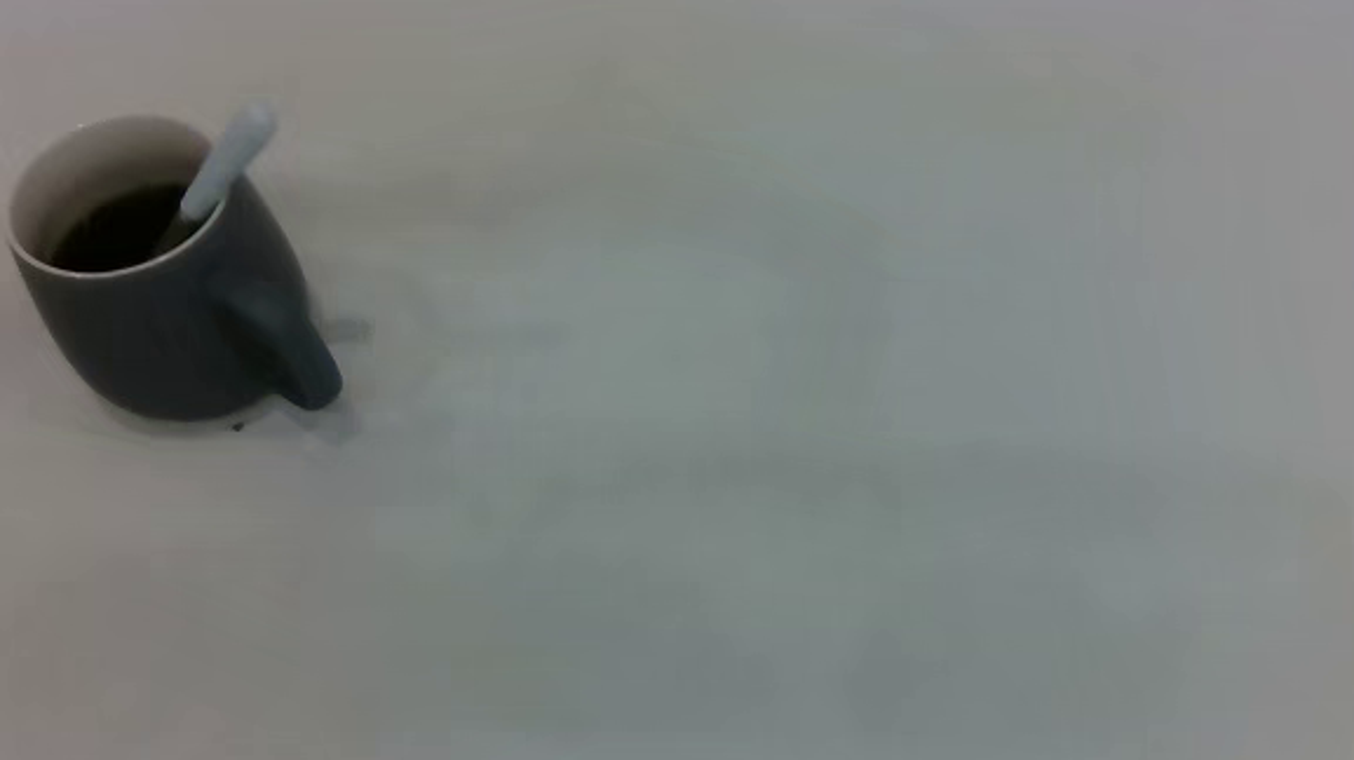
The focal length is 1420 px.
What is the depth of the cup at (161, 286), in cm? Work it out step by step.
Actual size ≈ 9.5 cm
Opposite edges: (53, 341), (278, 229)
Apparent size = √((278 - 53)² + (341 - 229)²) = 251 px
Distance from the camera = focal length × actual size / apparent size = 1420 × 9.5 / 251 = 53.7 cm
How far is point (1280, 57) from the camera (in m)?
0.675
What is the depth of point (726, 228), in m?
0.627
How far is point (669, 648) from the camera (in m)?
0.526
